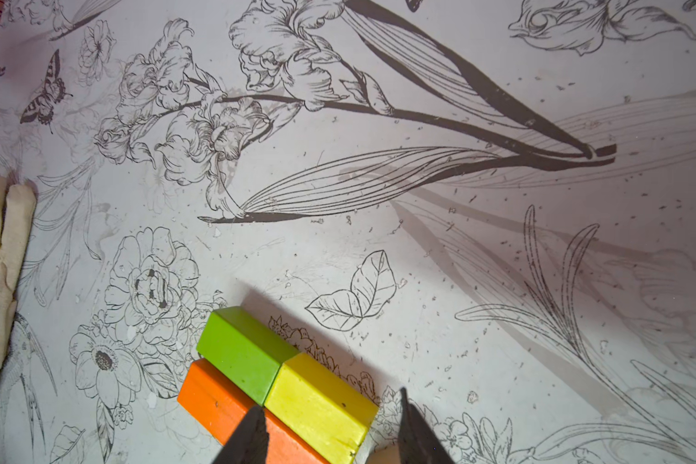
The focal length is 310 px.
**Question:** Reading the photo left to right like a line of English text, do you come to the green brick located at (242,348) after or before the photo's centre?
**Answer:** before

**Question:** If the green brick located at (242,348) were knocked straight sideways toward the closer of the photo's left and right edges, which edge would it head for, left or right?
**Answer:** left

